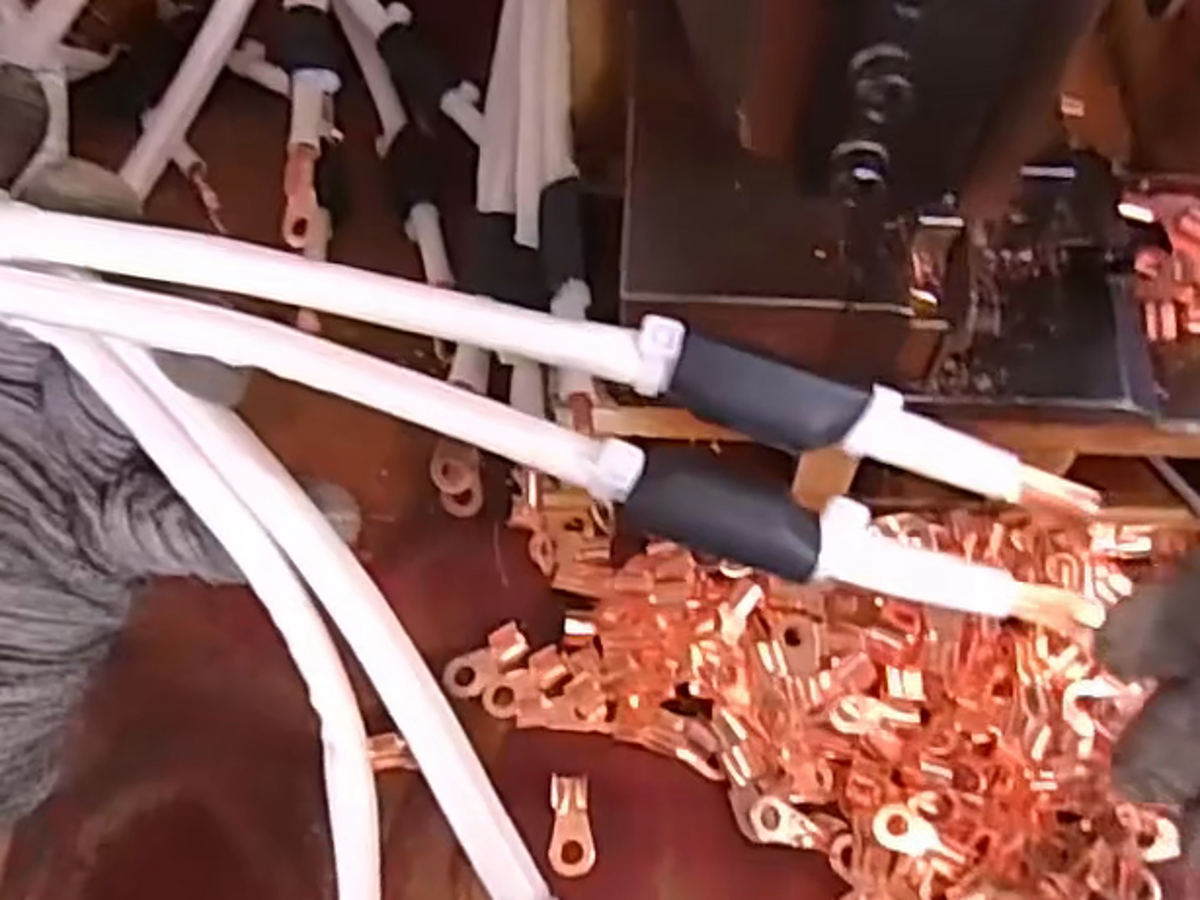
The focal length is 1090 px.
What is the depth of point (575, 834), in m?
0.284
